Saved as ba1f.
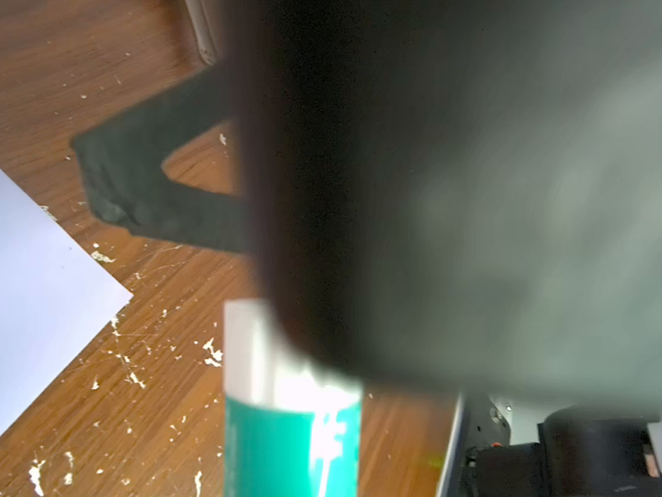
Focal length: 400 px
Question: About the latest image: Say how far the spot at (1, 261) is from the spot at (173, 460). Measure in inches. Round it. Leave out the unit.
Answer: 5

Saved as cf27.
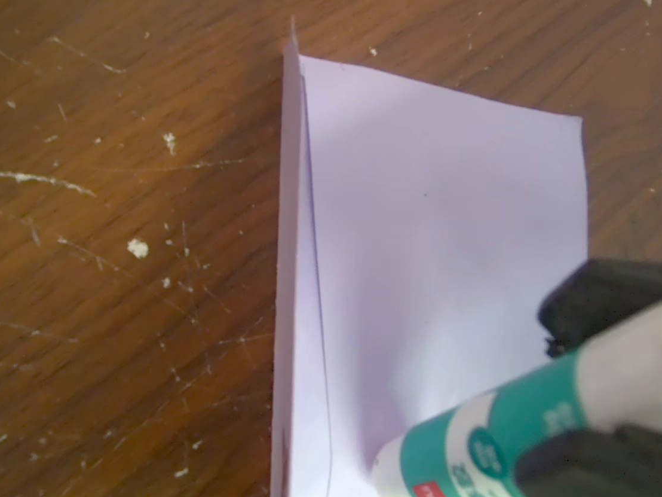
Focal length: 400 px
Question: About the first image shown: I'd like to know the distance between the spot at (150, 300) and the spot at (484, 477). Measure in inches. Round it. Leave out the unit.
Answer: 13

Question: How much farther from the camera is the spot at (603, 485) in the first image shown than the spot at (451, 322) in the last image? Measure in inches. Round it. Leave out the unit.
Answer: 7

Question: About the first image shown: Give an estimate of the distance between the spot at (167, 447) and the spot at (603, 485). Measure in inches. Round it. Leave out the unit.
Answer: 12

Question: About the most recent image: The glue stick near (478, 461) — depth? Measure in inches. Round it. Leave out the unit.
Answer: 3

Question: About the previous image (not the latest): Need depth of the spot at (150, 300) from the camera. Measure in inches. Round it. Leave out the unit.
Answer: 9

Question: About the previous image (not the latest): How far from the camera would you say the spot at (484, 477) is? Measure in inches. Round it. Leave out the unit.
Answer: 14

